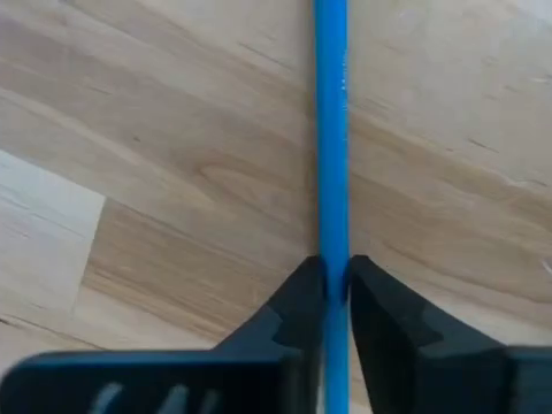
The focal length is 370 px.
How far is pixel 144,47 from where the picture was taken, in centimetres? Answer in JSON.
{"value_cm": 9.2}

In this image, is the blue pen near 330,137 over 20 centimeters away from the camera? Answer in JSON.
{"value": false}

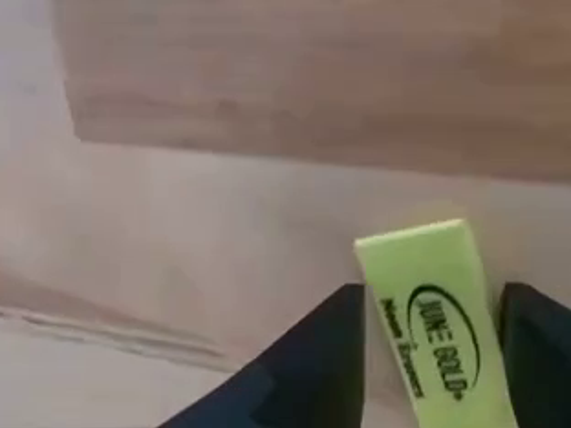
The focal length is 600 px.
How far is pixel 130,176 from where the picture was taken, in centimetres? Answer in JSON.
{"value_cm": 12.9}

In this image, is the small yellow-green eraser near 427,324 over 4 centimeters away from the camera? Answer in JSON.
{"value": true}

